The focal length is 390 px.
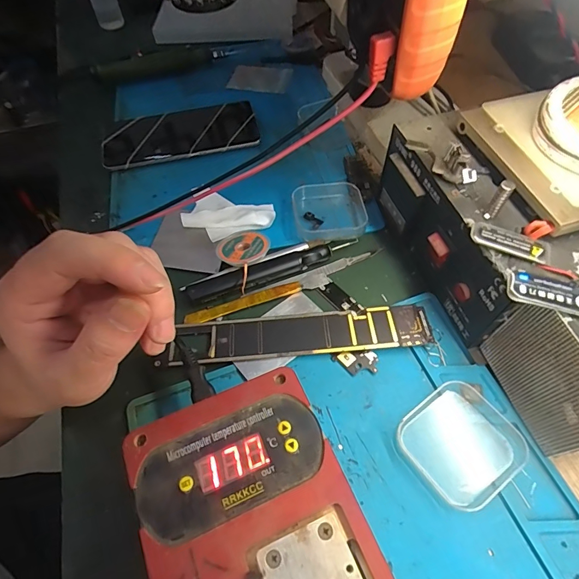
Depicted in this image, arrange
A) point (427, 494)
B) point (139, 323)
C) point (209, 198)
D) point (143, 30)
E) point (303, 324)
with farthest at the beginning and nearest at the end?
point (143, 30) > point (209, 198) > point (303, 324) > point (427, 494) > point (139, 323)

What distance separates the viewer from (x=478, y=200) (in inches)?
10.15

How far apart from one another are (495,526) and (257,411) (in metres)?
0.160

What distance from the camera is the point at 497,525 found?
0.233 m

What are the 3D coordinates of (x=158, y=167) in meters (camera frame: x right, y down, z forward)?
(-0.137, -0.127, 0.407)

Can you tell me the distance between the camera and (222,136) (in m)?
0.411

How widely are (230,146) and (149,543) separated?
1.153 feet

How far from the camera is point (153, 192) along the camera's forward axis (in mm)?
382

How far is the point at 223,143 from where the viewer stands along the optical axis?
411 mm

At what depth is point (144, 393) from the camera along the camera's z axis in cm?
27.8

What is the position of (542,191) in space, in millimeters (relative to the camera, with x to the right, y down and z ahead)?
(153, -59, 237)

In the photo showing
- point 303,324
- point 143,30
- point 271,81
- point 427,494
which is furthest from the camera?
point 143,30

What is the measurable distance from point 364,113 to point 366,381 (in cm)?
28.9

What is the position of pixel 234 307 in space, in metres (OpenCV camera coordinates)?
(-0.044, 0.015, 0.315)

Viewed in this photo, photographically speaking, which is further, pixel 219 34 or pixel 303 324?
pixel 219 34

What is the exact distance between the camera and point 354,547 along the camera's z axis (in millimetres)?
186

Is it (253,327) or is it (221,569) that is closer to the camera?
(221,569)

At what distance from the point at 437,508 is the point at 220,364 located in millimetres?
169

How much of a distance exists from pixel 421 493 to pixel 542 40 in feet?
1.631

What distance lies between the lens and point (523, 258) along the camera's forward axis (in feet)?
0.757

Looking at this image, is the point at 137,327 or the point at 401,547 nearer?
the point at 137,327

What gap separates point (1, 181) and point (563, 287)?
1.417 metres

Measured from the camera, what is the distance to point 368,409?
0.270 meters
